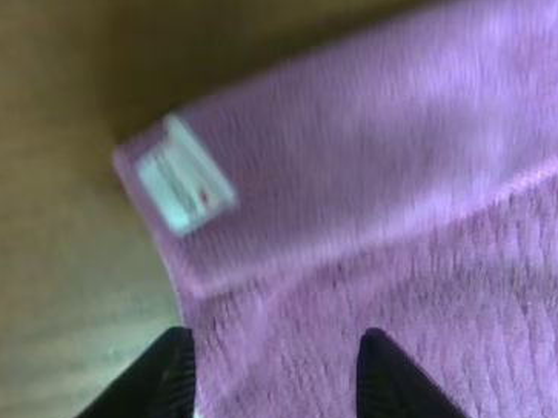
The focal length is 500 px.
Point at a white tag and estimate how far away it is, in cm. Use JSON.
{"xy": [183, 180], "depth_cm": 15.4}
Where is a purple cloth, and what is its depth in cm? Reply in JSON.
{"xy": [491, 165], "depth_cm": 16.7}
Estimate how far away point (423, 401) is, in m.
0.065
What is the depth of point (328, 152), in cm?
16.1
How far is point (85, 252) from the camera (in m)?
0.155
